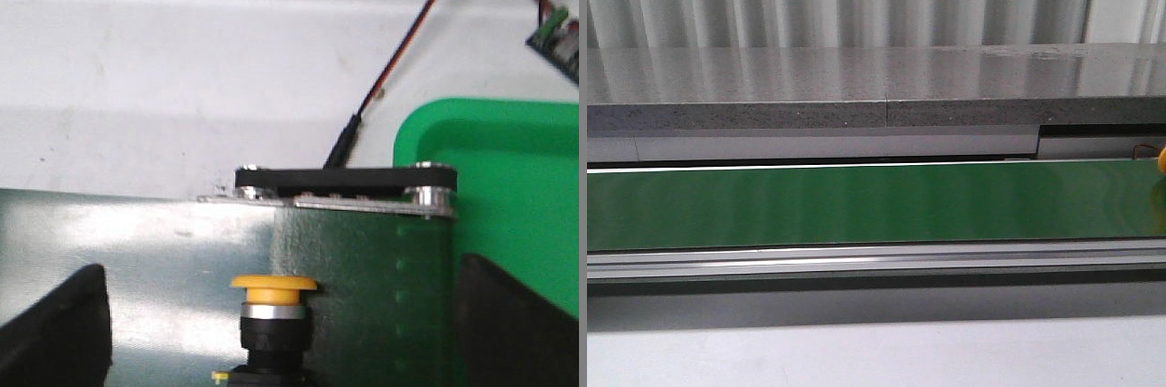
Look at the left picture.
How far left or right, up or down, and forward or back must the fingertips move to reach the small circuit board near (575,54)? right 183 mm / up 11 mm / forward 243 mm
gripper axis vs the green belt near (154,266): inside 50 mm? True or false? false
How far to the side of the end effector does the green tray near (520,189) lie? right 140 mm
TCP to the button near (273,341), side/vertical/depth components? left 6 mm / down 82 mm / forward 86 mm
